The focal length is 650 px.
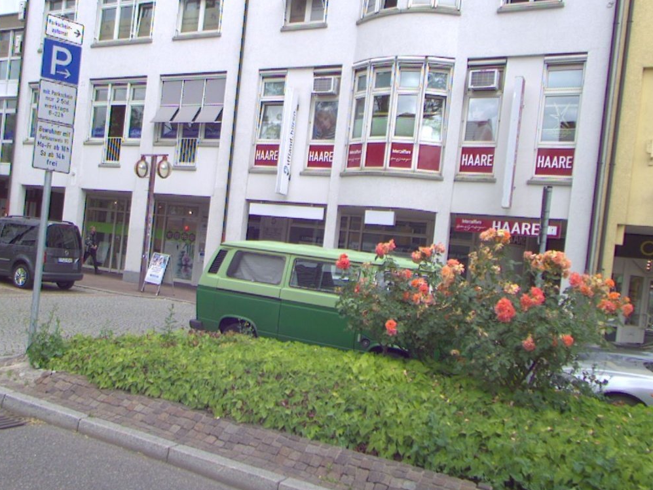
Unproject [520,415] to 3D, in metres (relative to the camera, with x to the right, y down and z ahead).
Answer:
(1.48, 1.28, 5.19)

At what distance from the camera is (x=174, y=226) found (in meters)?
30.1

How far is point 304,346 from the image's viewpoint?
25.8 ft

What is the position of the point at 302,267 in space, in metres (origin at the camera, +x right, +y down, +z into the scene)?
(-0.45, 0.38, 11.22)

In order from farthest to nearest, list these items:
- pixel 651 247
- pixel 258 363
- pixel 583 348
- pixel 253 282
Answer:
pixel 651 247 → pixel 253 282 → pixel 258 363 → pixel 583 348

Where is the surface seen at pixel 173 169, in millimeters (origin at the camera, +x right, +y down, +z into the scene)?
(-5072, -2392, 21066)

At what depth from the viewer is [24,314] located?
39.7 feet

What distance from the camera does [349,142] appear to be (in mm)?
18710

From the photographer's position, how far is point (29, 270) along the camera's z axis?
16.1 meters

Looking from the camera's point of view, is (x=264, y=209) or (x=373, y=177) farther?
(x=264, y=209)

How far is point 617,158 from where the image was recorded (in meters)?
15.9

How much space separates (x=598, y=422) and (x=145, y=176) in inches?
730

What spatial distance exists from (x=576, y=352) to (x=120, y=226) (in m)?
22.5

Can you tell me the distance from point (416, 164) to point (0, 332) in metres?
11.4

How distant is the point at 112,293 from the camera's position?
1780 centimetres

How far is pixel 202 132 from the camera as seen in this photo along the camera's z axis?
825 inches

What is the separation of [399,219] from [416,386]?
49.4ft

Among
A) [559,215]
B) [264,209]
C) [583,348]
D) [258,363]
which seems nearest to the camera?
[583,348]

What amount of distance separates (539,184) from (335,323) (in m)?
9.20

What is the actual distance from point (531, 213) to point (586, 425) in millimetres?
12119

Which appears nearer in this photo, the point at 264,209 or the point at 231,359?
the point at 231,359

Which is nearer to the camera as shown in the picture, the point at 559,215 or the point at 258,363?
the point at 258,363

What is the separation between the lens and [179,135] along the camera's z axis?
2129 cm
